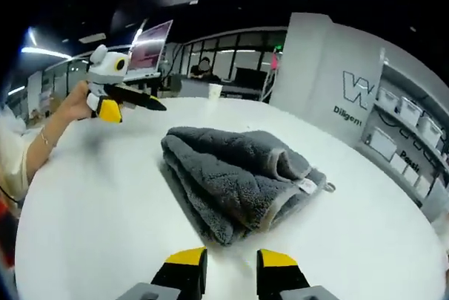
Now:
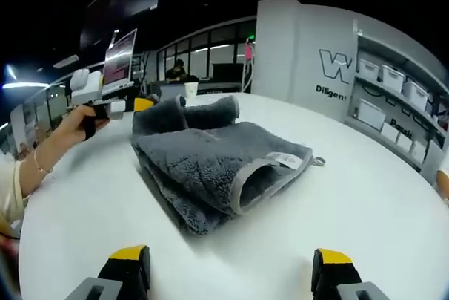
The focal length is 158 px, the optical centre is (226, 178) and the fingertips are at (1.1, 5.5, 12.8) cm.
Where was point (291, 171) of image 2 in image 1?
[307, 196]
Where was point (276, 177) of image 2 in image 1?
[295, 202]
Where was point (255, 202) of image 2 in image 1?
[276, 222]
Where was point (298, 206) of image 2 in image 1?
[307, 228]
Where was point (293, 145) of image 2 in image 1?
[309, 169]
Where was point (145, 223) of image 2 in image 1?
[166, 223]
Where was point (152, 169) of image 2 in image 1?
[180, 173]
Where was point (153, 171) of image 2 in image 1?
[181, 175]
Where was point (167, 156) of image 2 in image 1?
[204, 166]
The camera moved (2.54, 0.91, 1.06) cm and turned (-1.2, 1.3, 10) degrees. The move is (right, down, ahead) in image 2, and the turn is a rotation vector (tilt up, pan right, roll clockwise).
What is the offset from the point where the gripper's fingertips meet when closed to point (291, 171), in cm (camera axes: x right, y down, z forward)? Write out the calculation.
Same point in image 1: (307, 196)
Lens distortion: too large to triangulate
Depth ≈ 18.6 cm
Right of the camera ≈ 8.2 cm
Down from the camera ≈ -0.9 cm
Offset = (right, down, depth) - fingertips = (8.2, -0.9, 18.6) - (1.1, 5.5, 12.8) = (7.1, -6.4, 5.8) cm
If I closed now, would that point be between the fingertips? no
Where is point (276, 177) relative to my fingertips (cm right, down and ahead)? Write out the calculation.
Same point in image 1: (295, 202)
Lens distortion: too large to triangulate
Depth ≈ 16.4 cm
Right of the camera ≈ 5.5 cm
Down from the camera ≈ -0.1 cm
Offset = (right, down, depth) - fingertips = (5.5, -0.1, 16.4) - (1.1, 5.5, 12.8) = (4.4, -5.6, 3.6) cm
If I closed now, would that point be between the fingertips? no
